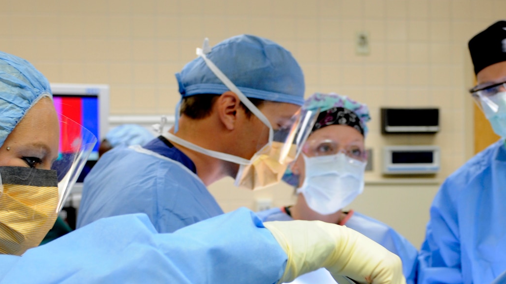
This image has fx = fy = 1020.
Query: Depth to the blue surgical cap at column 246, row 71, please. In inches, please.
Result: 79.7 inches.
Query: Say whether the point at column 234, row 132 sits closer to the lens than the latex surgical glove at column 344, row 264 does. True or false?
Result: False.
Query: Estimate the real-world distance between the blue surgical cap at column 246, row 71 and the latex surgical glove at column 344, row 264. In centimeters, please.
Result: 88.9 centimeters.
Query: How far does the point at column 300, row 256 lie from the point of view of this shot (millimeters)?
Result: 1166 millimeters.
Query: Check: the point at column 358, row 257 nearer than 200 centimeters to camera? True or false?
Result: True.
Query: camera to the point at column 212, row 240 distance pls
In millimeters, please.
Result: 1100 millimeters.
